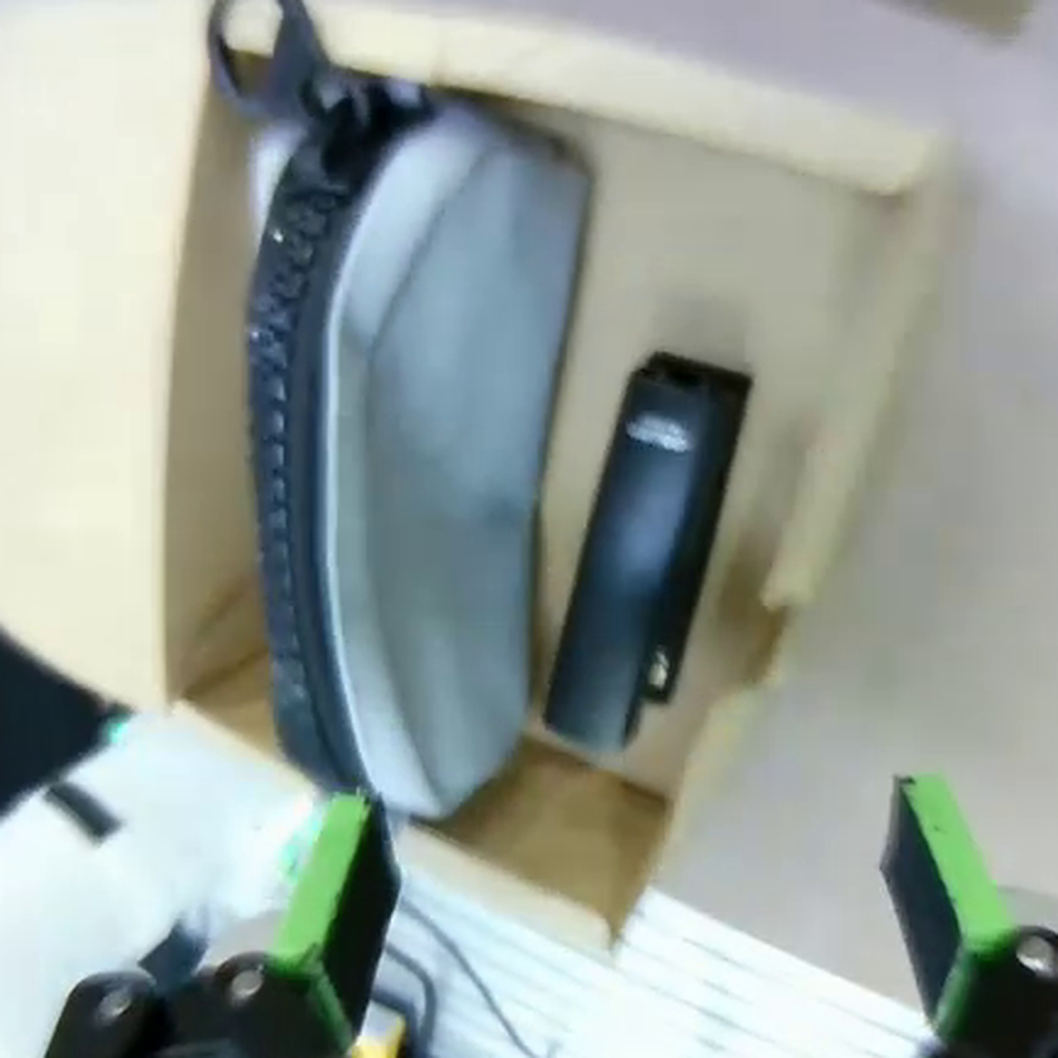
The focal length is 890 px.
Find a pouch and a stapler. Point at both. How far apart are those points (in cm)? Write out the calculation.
Pouch: at (421, 531), depth ≈ 24.1 cm
Stapler: at (641, 555), depth ≈ 23.7 cm
Gap in the image plane ≈ 6.0 cm
Depth gap = 24.1 - 23.7 = 0.4 cm
Distance = √(gap in the image plane² + depth gap²) = √(6.0² + 0.4²) = 6.0 cm
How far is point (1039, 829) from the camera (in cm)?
27.7
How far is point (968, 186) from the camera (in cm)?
21.4
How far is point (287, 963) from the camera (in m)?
0.097
